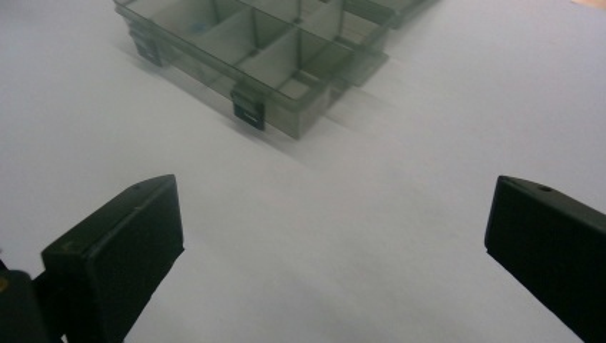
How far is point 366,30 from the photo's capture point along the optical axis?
11.30 inches

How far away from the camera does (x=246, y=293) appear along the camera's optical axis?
0.167 metres

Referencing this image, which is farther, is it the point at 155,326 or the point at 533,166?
the point at 533,166

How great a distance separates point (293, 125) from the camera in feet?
0.683

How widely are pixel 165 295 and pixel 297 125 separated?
0.417 feet

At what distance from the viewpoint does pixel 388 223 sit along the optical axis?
189mm

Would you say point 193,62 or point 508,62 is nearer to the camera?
point 193,62

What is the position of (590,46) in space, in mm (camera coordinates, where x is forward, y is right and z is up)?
(289, 271, 118)

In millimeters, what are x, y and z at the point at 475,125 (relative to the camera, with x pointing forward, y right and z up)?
(234, 132, 36)

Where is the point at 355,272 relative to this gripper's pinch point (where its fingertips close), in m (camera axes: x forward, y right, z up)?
(0.061, 0.021, -0.048)

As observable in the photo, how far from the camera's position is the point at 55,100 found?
0.247 meters

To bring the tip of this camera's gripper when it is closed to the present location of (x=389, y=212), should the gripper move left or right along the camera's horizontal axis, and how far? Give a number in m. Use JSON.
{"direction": "right", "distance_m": 0.046}

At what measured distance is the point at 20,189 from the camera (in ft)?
0.667

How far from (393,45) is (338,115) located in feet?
0.348

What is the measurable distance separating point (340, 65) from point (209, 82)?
0.103 m

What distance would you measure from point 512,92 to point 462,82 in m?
0.040

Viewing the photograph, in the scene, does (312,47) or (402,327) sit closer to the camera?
(402,327)

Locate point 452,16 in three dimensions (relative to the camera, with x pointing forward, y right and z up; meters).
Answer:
(0.313, 0.153, 0.159)

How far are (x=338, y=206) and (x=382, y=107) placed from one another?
0.095 metres

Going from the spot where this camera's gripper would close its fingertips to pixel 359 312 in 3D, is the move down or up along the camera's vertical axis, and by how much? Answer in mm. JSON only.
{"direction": "down", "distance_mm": 65}

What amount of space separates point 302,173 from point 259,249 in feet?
0.190

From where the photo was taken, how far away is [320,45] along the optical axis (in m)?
0.233

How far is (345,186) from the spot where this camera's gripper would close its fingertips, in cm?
9.3

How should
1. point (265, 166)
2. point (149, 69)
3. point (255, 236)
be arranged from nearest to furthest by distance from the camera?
point (255, 236), point (265, 166), point (149, 69)

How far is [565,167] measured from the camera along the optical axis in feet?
0.701

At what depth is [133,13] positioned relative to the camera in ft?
0.793

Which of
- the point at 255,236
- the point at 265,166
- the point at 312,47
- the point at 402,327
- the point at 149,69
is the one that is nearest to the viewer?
the point at 402,327
